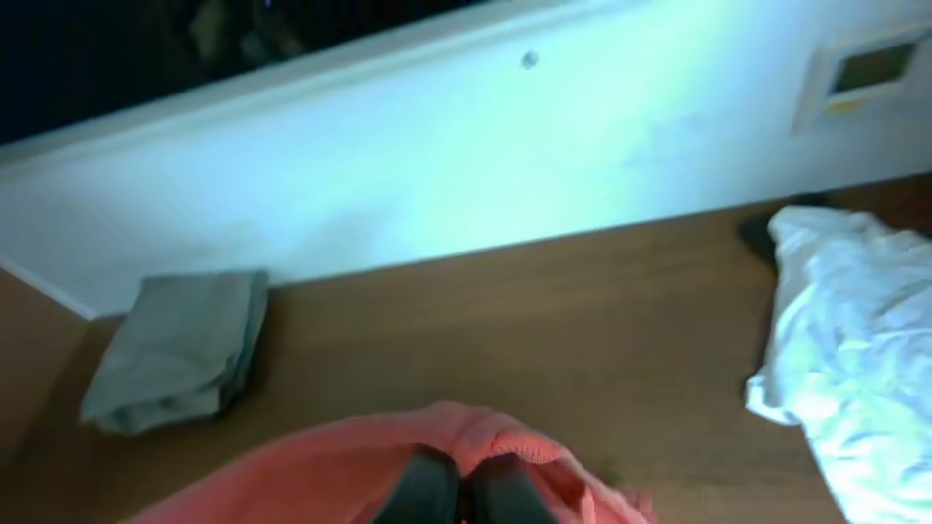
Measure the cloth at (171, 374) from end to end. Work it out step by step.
True size ~ 29.3 cm
Endpoints: (146, 429), (219, 274)
Size in the image = sqrt((219 - 146)**2 + (429 - 274)**2) = 171 px
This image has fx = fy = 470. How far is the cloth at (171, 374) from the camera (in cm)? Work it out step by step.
Depth = focal length * true size / size in the image = 470 * 29.3 / 171 = 80.5 cm
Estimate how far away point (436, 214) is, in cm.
79.6
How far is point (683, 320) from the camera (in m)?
0.677
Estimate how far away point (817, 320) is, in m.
0.601
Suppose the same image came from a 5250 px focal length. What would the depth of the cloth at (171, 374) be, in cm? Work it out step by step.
Depth = focal length * true size / size in the image = 5250 * 29.3 / 171 = 899.6 cm
